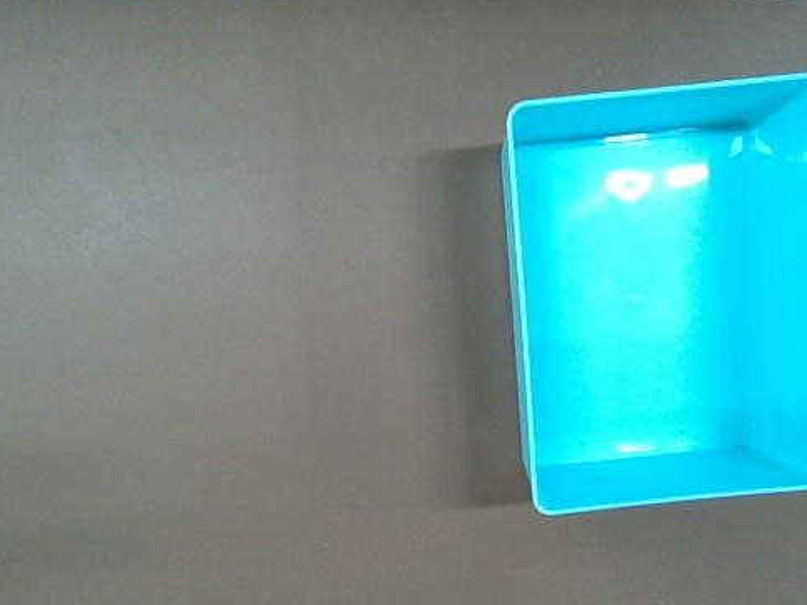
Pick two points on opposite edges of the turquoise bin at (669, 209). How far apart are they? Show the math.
True size ≈ 32.4 cm
Edges: (664, 86), (692, 499)
Size in the image = √((692 − 664)² + (499 − 86)²) = 414 px
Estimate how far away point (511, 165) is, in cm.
49.5
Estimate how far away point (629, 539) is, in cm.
63.8
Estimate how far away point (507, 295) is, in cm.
59.5
